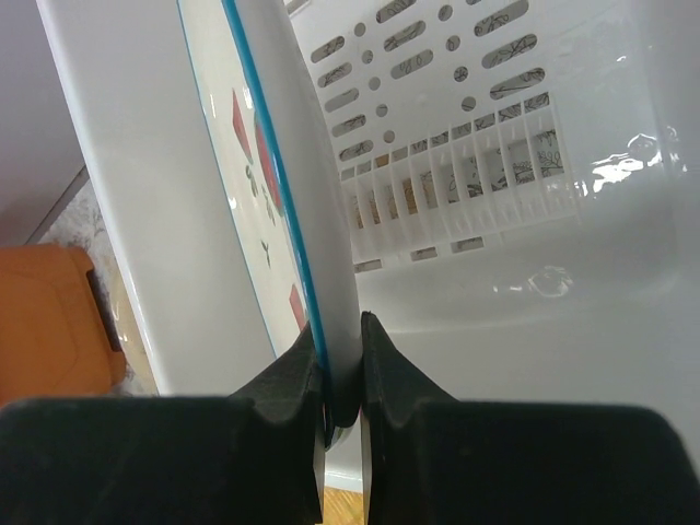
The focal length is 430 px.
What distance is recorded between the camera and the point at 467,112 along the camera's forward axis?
25.7 centimetres

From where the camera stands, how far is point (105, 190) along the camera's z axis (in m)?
0.241

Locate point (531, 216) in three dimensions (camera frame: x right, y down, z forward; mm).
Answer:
(107, -30, 254)

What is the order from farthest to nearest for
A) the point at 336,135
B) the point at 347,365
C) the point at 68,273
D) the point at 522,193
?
the point at 68,273 > the point at 336,135 > the point at 522,193 > the point at 347,365

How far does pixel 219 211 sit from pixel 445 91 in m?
0.159

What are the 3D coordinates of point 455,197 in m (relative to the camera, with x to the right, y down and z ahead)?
(0.068, -0.045, 0.276)

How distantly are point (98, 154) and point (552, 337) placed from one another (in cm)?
29.9

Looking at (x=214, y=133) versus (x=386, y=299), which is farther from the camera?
(x=386, y=299)

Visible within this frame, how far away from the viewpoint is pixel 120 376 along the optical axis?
644mm

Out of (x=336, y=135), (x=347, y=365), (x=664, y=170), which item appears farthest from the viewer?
(x=336, y=135)

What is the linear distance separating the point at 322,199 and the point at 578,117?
198mm

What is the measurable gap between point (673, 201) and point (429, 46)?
0.527ft

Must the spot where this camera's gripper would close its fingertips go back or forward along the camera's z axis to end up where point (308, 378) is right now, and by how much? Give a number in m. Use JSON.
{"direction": "back", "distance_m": 0.061}

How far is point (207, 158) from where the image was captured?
27.1 cm

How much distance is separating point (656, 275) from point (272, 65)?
248 millimetres

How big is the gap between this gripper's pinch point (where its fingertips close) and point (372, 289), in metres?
0.204

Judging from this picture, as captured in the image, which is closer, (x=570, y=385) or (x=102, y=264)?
(x=570, y=385)

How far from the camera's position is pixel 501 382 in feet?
1.011

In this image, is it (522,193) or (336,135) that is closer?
(522,193)

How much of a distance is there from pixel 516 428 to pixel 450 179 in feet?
0.842

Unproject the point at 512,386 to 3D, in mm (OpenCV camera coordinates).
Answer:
(115, 85, 304)

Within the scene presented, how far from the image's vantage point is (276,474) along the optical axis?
1.93 inches

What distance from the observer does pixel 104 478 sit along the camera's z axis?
0.031 meters

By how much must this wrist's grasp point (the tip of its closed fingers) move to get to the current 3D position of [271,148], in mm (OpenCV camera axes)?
(-15, -43, -62)

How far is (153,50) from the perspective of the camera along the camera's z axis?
0.260 metres

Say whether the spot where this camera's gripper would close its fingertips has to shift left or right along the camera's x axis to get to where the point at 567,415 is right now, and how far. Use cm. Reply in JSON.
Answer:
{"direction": "right", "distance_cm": 1.9}

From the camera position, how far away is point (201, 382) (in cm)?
25.6
